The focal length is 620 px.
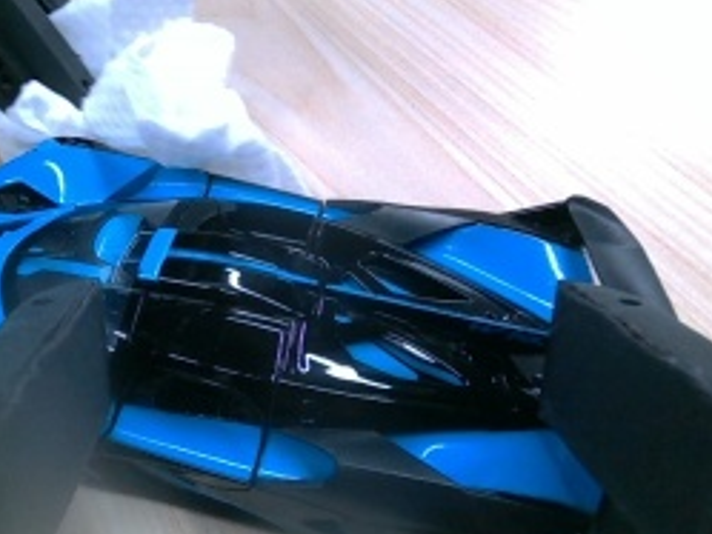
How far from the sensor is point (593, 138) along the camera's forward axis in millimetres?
196

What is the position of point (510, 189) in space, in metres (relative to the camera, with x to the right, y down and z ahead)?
(0.041, -0.021, 0.177)

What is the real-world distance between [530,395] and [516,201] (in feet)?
0.26

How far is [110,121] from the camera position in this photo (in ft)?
0.43

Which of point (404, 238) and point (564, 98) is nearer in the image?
point (404, 238)

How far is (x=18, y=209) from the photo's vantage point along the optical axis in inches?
4.81

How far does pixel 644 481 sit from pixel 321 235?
0.209 feet

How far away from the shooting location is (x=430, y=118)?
0.19 m

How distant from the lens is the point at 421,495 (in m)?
0.09

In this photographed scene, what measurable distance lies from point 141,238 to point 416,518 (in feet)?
0.22

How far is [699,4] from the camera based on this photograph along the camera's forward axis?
0.25 meters

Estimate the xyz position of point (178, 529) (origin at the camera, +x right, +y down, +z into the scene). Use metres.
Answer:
(-0.032, 0.048, 0.109)

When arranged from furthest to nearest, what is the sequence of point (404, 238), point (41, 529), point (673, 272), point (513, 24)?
point (513, 24) → point (673, 272) → point (404, 238) → point (41, 529)

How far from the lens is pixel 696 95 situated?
0.707 ft

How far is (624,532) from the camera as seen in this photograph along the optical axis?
8.2cm

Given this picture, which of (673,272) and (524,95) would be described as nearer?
(673,272)

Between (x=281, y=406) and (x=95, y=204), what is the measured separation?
61mm

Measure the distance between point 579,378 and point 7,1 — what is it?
134 millimetres

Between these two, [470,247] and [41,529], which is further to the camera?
[470,247]

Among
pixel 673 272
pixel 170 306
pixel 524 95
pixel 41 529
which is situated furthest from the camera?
pixel 524 95

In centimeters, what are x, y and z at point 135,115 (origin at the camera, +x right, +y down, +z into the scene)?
(-4.7, -3.2, 12.7)

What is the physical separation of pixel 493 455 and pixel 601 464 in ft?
0.07

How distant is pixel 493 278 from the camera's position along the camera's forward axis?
0.12 metres
